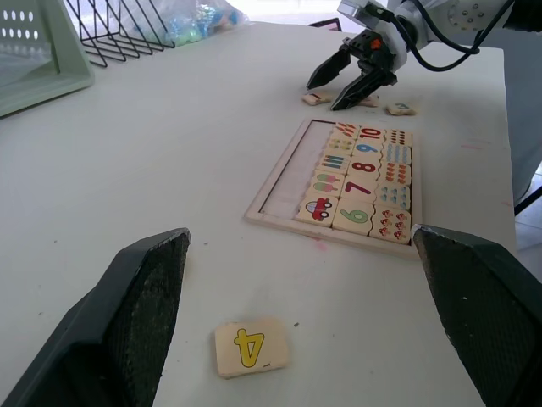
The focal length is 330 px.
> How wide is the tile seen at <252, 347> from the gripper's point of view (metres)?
0.035 metres or so.
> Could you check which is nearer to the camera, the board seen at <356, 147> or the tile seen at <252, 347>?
It looks like the tile is nearer.
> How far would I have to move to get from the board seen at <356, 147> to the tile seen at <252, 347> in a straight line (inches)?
Around 9.1 inches, point to point.
